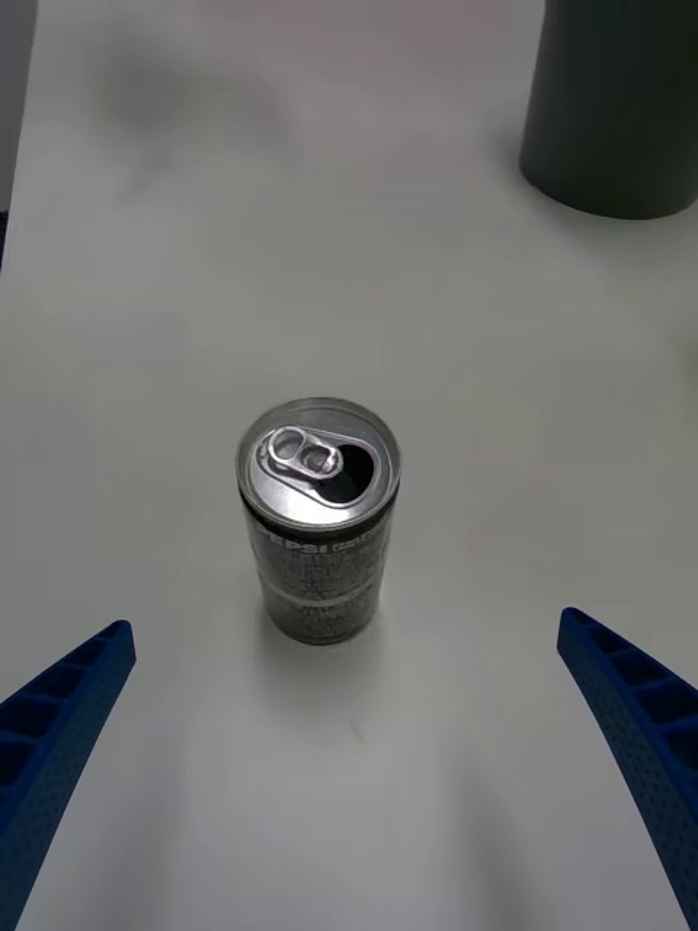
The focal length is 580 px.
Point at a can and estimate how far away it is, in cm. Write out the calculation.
Location: (319, 499)
Opposite edges: (247, 520), (390, 520)
Size in pixels = 390 - 247 = 143 px
Real size ≈ 4.4 cm
Distance from the camera = focal length × real size / size in pixels = 580 × 4.4 / 143 = 17.8 cm
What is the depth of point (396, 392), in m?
0.33
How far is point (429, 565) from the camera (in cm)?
26.3
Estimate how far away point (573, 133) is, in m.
0.43
